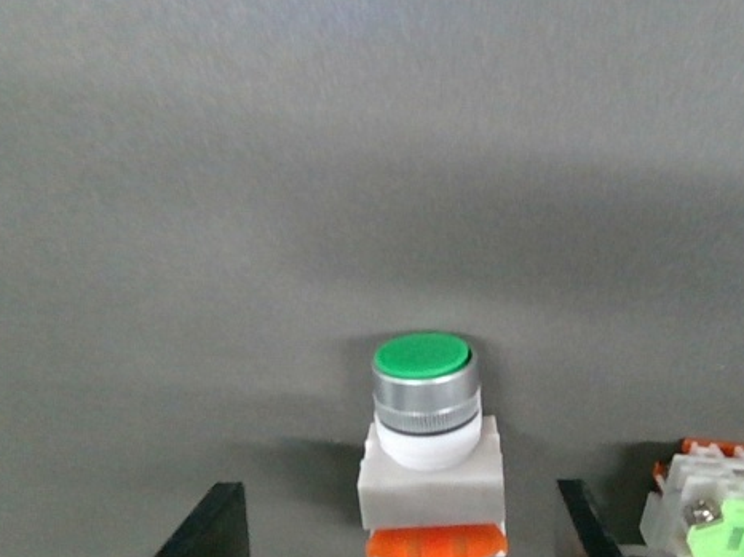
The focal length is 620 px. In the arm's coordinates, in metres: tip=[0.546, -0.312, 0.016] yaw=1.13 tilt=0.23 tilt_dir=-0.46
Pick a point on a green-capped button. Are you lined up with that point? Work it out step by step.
Green-capped button: pixel (427, 353)
Spot straight below the gripper: (401, 529)
Offset right in the picture ≈ 0.009 m
Offset up in the picture ≈ 0.047 m
Picture right, in the arm's axes = (cos(yaw), sin(yaw)) = (cos(1.13), sin(1.13)) = (0.427, 0.904)
Picture up, in the arm's axes = (-sin(yaw), cos(yaw)) = (-0.904, 0.427)
Move = offset right × picture right + offset up × picture up = 0.009 × (0.427, 0.904) + 0.047 × (-0.904, 0.427) = (-0.039, 0.028) m
Goal = tip + move = (0.546, -0.312) + (-0.039, 0.028) = (0.507, -0.284) m
Length of the move = √((-0.039)² + 0.028²) = 0.048 m
Lined up (within 0.02 m)? 0.048 ≥ 0.02, so no
